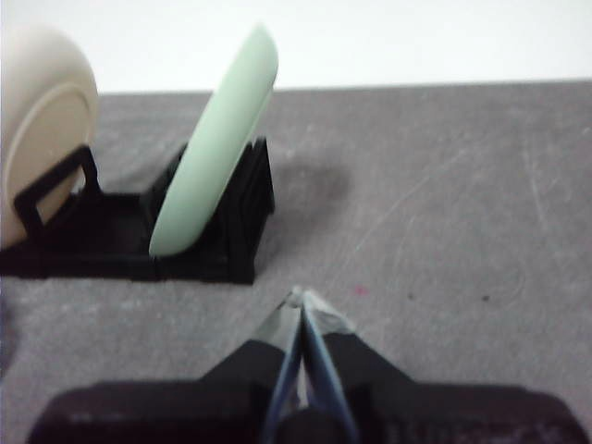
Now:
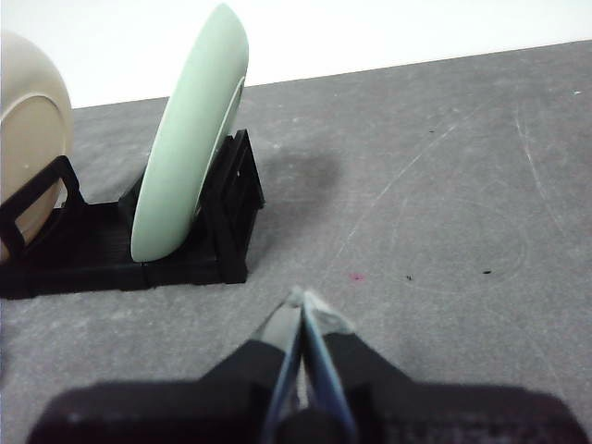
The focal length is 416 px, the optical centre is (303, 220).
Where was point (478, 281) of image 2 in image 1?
[477, 306]
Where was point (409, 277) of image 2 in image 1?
[410, 296]
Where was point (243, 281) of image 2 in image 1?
[251, 283]
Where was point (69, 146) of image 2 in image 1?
[92, 137]
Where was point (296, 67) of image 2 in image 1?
[314, 75]
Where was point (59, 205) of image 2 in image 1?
[76, 190]
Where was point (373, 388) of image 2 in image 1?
on the gripper
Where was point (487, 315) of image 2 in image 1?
[483, 340]
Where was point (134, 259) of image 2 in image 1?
[150, 254]
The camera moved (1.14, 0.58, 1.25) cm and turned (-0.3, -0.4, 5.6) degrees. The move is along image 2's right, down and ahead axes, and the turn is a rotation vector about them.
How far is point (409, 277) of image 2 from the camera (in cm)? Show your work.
In image 1: (410, 296)
Lens distortion: small
Without the rotation = (410, 296) rotated by (0.3, 0.4, -5.6) degrees = (420, 283)
Shift in x = 420 - 409 = 11 px
Pixels from centre = 420 - 303 = 117 px
Depth = (focal length × move right - pixels from centre × move ahead) / shift = (416 × 1.14 - 117 × 1.25) / 11 = (474.24 - 146.25) / 11 = 327.99 / 11 = 29.8 cm
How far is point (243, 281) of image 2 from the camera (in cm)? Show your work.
In image 1: (251, 283)
Lens distortion: small
Without the rotation = (251, 283) rotated by (0.3, 0.4, -5.6) degrees = (260, 285)
Shift in x = 260 - 243 = 17 px
Pixels from centre = 260 - 303 = -43 px
Depth = (focal length × move right - pixels from centre × move ahead) / shift = (416 × 1.14 - (-43) × 1.25) / 17 = (474.24 - (-53.75)) / 17 = 527.99 / 17 = 31.1 cm
